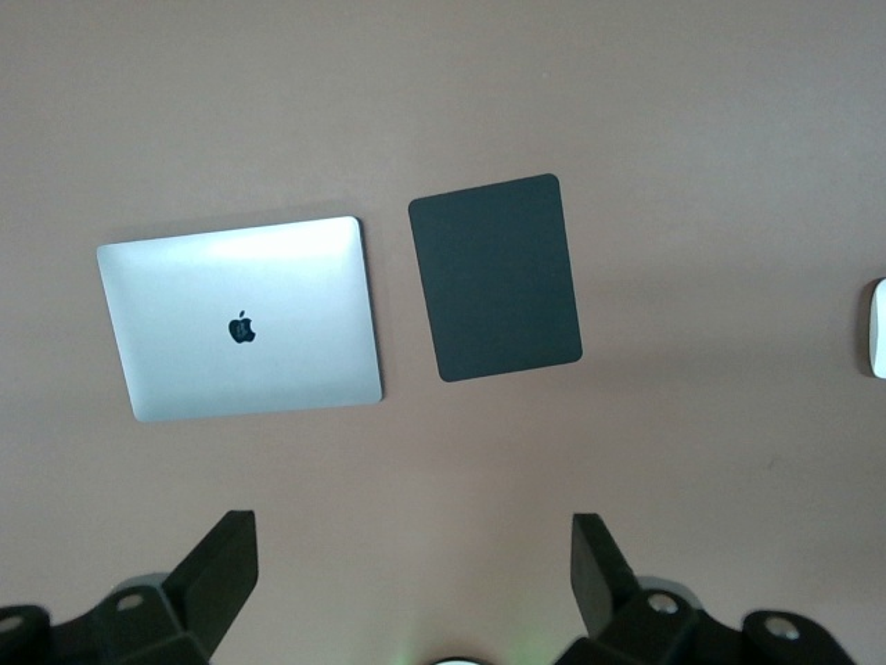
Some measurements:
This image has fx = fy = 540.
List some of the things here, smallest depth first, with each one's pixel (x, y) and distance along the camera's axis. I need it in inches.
black mouse pad: [494, 261], 23.3 in
silver laptop: [270, 317], 24.0 in

